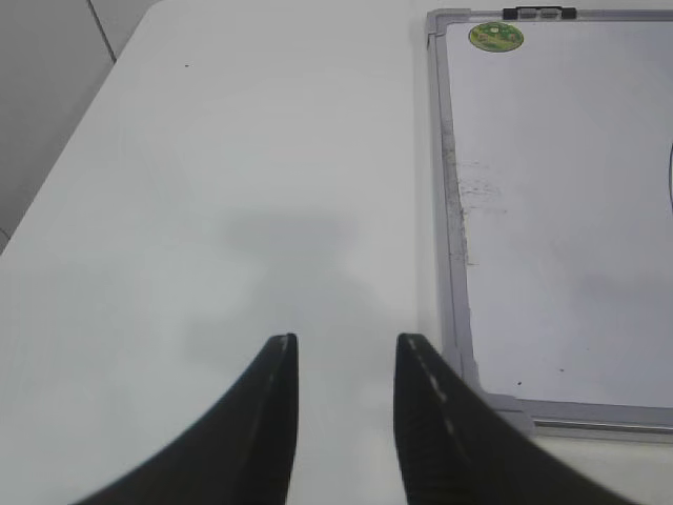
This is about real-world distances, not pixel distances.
How far are pixel (402, 18) and pixel (198, 75) from each other? Answer in a sentence.

Measured point to point, pixel (402, 18) and pixel (198, 75) are 238 millimeters apart.

How far are pixel (512, 210) and pixel (223, 126) from each other? Answer in a sentence.

Measured point to point, pixel (512, 210) and pixel (223, 126) are 274 millimeters apart.

How far are pixel (106, 461) and pixel (223, 209) from each other? Answer in a sentence.

Measured point to point, pixel (106, 461) and pixel (223, 209) are 199 millimeters apart.

How far from the camera would you say pixel (512, 210) is? Answer in a sentence.

Looking through the camera, pixel (512, 210) is about 394 millimeters away.

Relative to the camera, is pixel (223, 126) farther off than pixel (161, 247)? (yes/no)

yes

Depth reading at pixel (198, 75)? Answer in a sentence.

The camera is separated from pixel (198, 75) by 548 millimeters.

does pixel (106, 461) exceed 600 millimeters in distance from the camera
(yes/no)

no

